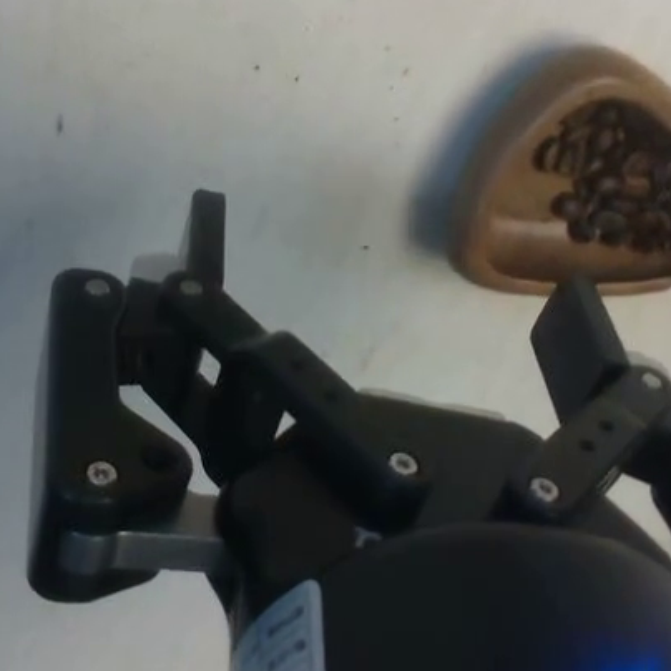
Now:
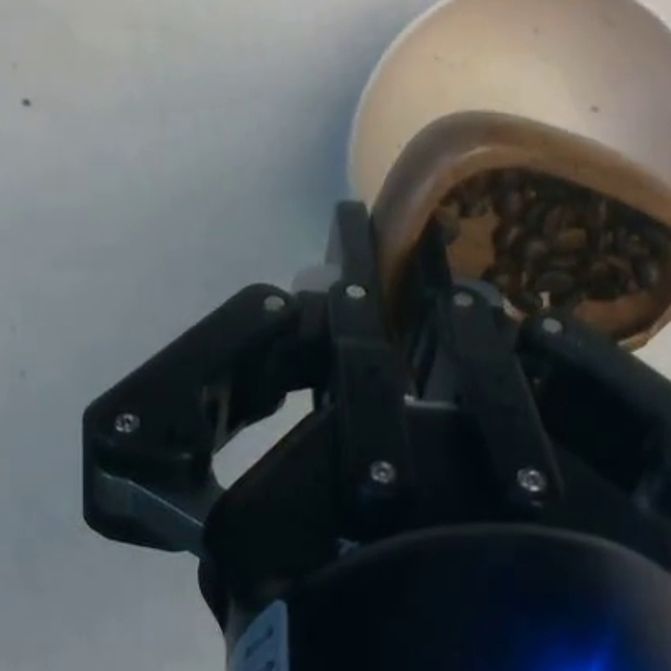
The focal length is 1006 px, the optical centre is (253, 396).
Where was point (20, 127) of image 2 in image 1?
out of view
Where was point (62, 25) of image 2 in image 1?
out of view
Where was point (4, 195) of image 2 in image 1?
out of view
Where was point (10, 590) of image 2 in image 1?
out of view
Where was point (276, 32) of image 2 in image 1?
out of view
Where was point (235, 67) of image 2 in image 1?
out of view
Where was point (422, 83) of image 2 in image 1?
out of view
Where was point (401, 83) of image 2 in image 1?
out of view
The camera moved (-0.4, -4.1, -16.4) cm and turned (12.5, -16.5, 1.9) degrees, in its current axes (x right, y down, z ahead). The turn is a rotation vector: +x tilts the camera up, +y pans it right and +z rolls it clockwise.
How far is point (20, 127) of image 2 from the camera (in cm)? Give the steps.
Same point in image 1: out of view, so can't triangulate
Depth: about 40.3 cm
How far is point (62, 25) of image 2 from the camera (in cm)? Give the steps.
Same point in image 1: out of view, so can't triangulate
Depth: about 38.3 cm
